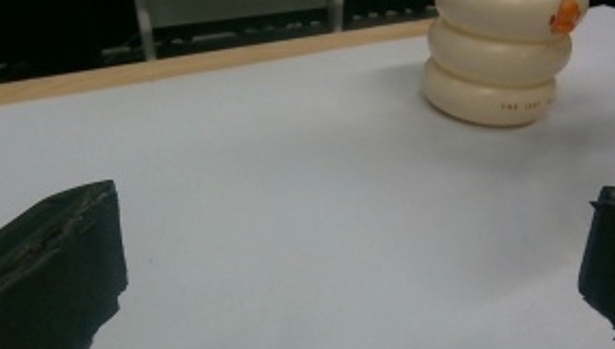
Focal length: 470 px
Operator: How far back from the lens is the spot at pixel (335, 138) (centimeters)?
Robot: Around 33.3 centimetres
Operator: Quick one: depth of the spot at pixel (228, 174) (centimeters)?
Robot: Around 29.4 centimetres
Operator: Please determine how far apart the spot at pixel (326, 204) and the spot at pixel (485, 200) are. [centimeters]
Robot: Around 9.5 centimetres
